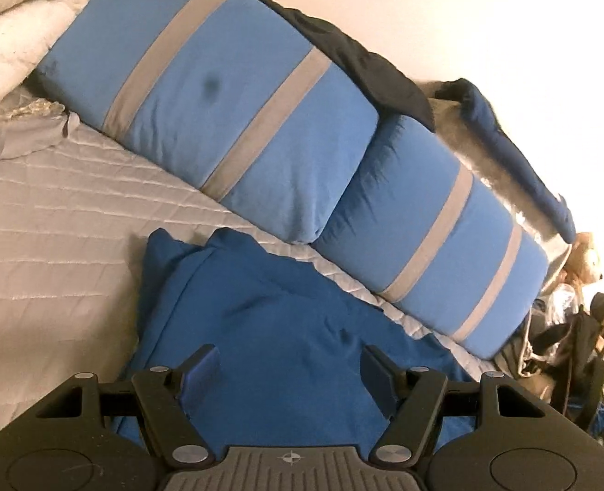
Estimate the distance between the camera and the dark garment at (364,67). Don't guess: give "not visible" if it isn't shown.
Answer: Approximately 613 millimetres
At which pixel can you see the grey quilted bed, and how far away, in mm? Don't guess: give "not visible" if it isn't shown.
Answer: (40,252), 250 millimetres
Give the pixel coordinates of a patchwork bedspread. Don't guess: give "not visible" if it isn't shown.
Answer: not visible
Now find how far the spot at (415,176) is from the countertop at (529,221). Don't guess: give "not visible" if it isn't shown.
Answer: not visible
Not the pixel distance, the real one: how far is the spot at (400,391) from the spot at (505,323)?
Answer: Approximately 824 millimetres
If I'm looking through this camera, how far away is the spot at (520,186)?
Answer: Approximately 760 millimetres
